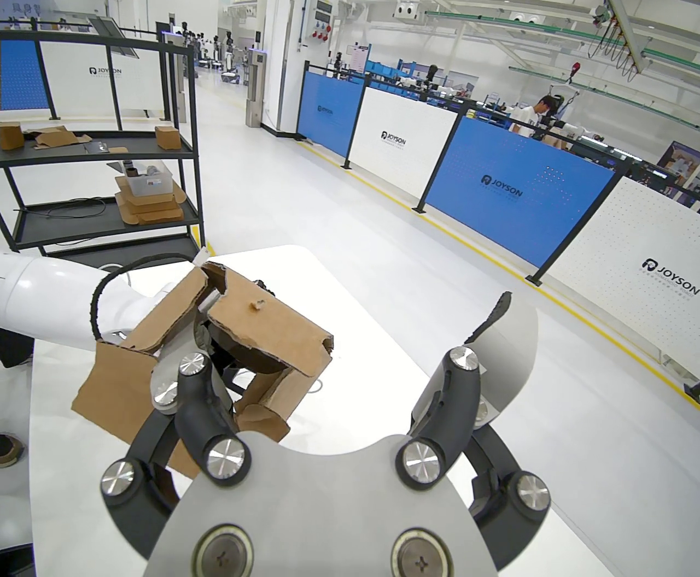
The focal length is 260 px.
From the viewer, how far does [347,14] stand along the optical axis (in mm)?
4455

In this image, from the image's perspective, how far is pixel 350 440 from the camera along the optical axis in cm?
39.5

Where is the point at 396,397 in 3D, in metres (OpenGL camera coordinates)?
(0.114, -0.198, -0.464)

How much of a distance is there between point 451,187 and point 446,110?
797mm

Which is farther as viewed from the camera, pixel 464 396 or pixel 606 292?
pixel 606 292

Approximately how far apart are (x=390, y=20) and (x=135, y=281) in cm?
619.5

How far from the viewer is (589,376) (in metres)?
1.595

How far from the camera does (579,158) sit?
1.972m

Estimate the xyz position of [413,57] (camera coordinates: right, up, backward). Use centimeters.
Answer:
(146.2, 402.5, -433.5)

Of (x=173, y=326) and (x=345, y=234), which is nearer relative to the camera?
(x=173, y=326)

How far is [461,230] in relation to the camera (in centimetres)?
291.0

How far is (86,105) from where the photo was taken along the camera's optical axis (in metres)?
3.103

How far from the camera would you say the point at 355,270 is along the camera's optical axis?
1.884 m

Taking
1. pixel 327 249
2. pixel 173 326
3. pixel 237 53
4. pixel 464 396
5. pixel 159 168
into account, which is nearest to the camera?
pixel 464 396

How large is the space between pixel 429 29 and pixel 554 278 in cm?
460.6

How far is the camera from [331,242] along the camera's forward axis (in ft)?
6.847

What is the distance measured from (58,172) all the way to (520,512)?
10.462ft

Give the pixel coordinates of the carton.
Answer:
(263, 322)

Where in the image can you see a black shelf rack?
(108, 163)
